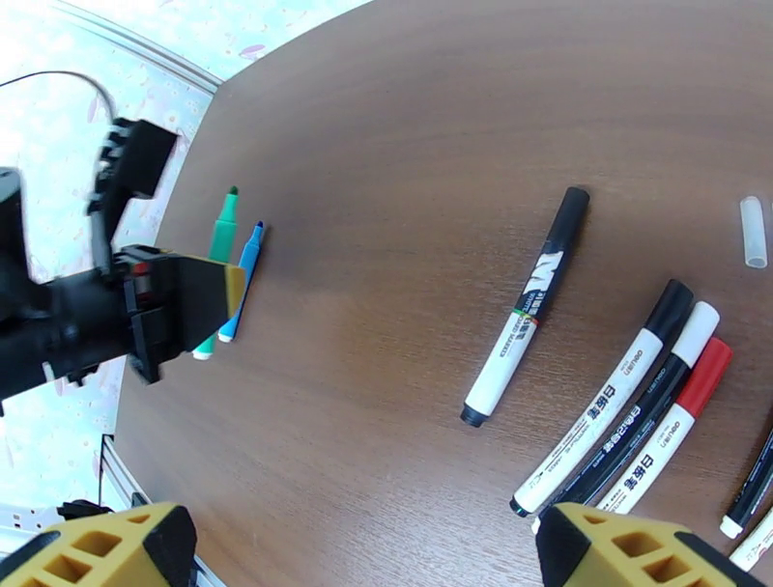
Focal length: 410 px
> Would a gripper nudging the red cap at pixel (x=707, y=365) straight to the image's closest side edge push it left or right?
right
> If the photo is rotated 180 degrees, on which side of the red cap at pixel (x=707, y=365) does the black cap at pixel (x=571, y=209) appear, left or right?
right
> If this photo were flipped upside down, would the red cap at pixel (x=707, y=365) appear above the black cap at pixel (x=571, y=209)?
yes
